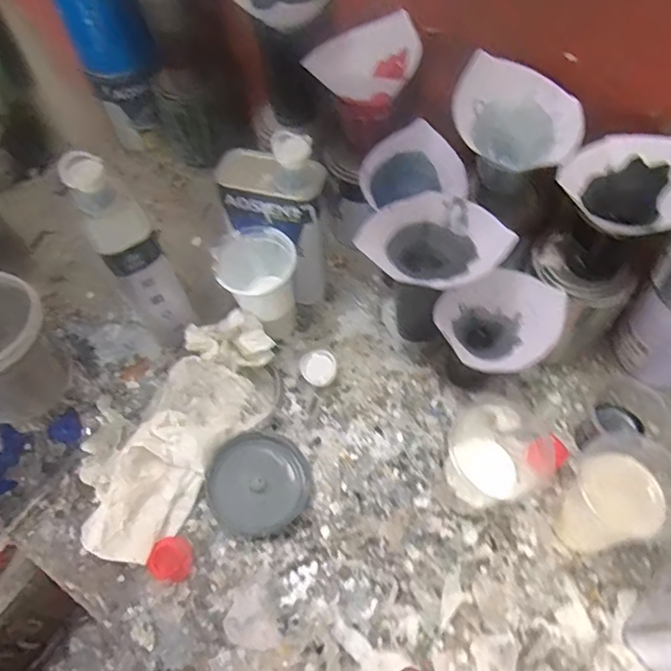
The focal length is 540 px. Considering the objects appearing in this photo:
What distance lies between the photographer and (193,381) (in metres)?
0.61

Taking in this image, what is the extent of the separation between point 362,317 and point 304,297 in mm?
80

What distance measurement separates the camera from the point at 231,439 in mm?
568

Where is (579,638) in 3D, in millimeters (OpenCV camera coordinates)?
(220, 272, 481)

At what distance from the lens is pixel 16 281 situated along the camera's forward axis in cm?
43.0

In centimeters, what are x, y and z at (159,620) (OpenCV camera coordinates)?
(-16.6, 26.9, 51.4)

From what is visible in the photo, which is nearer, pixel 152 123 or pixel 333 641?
pixel 333 641

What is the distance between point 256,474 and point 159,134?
57.2 cm

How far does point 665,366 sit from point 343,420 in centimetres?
36.6

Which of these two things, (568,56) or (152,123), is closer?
(568,56)

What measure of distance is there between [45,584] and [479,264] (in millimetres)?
604

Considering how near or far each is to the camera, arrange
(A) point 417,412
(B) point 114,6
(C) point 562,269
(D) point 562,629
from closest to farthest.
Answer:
(D) point 562,629 → (C) point 562,269 → (A) point 417,412 → (B) point 114,6

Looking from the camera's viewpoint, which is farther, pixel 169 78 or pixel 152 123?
pixel 152 123

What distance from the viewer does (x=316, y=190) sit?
55.8 cm

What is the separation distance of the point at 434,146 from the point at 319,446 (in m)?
0.36

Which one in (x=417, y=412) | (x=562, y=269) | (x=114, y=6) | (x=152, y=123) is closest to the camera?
(x=562, y=269)

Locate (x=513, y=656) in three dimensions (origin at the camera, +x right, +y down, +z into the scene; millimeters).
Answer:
(158, 286, 477)

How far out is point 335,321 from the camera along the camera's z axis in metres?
0.69

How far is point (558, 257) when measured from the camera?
0.55m

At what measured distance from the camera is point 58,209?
2.614 feet

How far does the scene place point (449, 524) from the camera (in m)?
0.54

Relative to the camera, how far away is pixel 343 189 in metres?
0.67

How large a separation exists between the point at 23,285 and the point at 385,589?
415 millimetres
